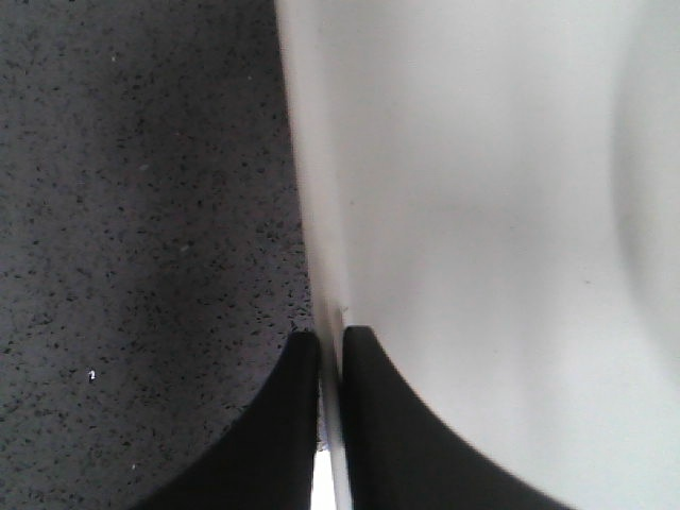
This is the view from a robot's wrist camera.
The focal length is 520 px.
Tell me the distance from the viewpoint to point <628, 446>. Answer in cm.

16.1 centimetres.

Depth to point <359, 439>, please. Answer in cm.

8.8 centimetres.

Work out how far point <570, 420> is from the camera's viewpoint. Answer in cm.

16.0 centimetres.

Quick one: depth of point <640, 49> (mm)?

169 millimetres.

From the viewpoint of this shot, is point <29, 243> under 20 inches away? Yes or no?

Yes.

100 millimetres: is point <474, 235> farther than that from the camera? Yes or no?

Yes.

